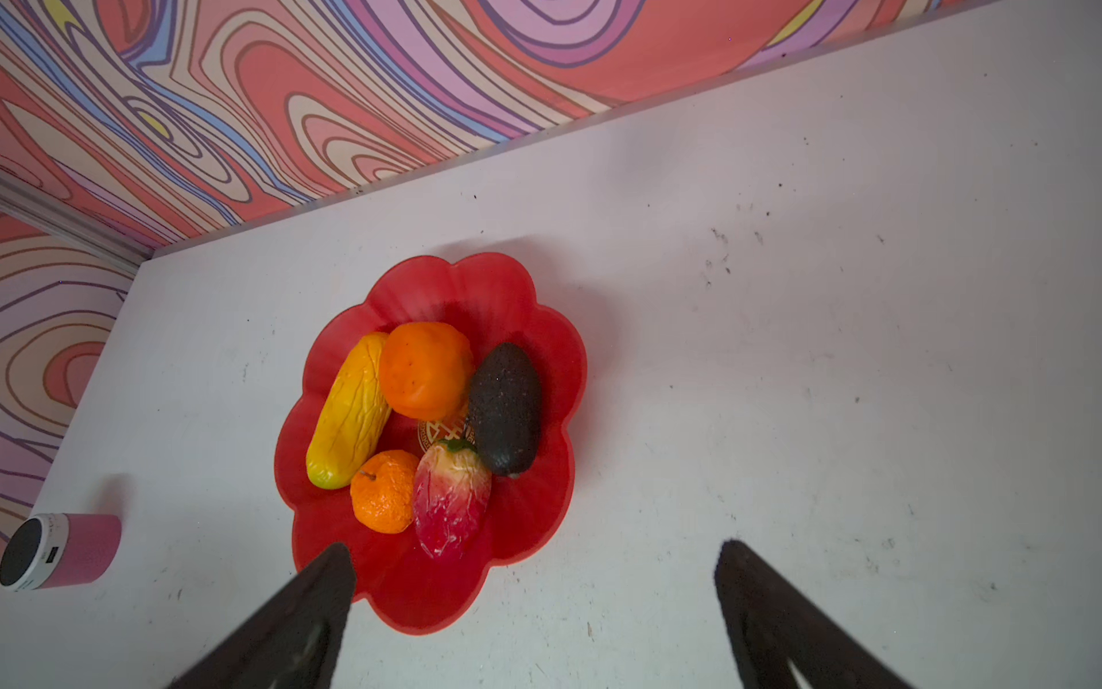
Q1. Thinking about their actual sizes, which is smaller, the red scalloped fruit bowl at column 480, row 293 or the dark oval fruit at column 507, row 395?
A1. the dark oval fruit

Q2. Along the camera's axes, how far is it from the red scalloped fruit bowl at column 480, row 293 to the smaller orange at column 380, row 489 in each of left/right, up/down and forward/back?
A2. left by 65 millimetres, down by 139 millimetres, back by 50 millimetres

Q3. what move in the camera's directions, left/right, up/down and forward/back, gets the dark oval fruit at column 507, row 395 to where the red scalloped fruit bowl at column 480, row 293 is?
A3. left by 27 millimetres, up by 74 millimetres, forward by 64 millimetres

